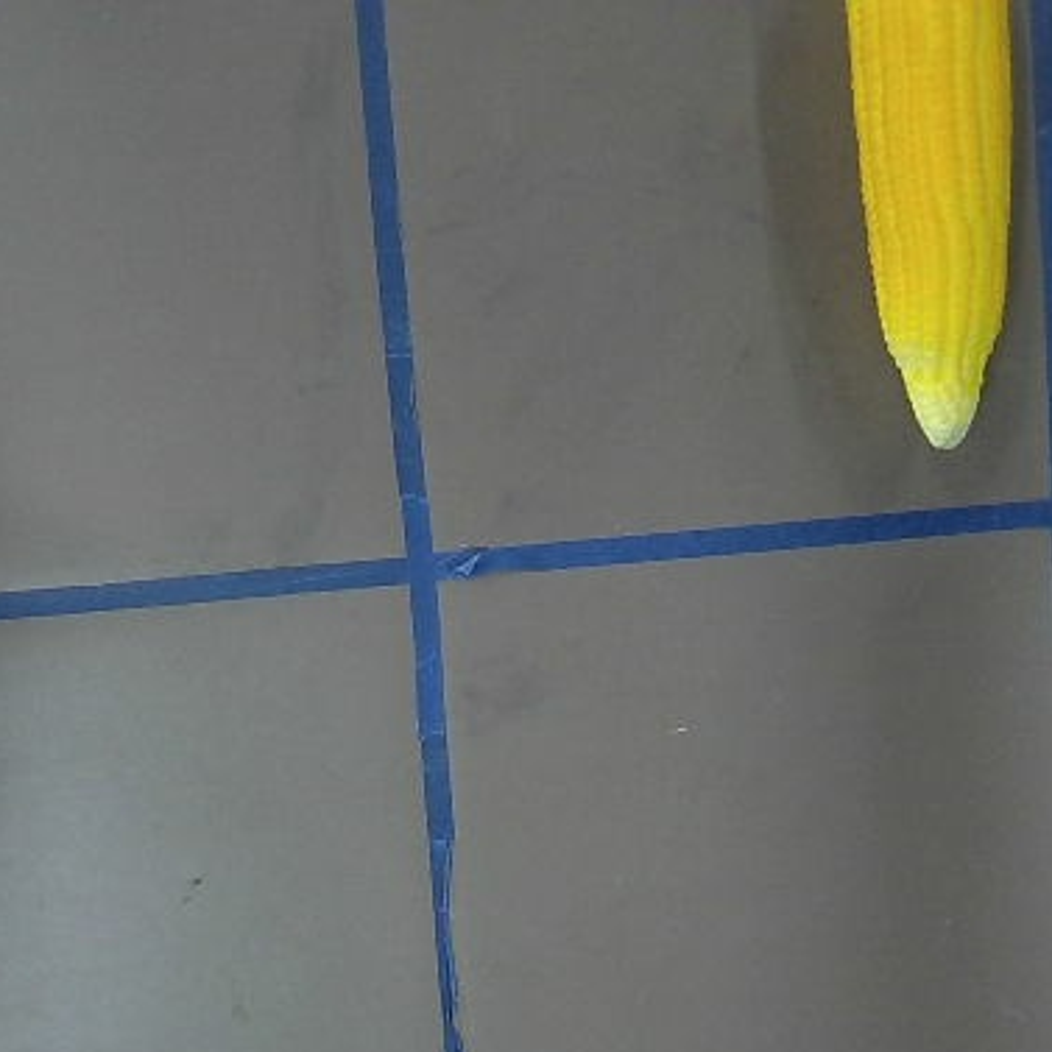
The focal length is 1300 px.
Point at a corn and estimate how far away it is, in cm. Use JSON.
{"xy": [930, 57], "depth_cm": 41.2}
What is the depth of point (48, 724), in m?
0.480
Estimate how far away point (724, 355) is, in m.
0.465
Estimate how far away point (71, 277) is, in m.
0.461
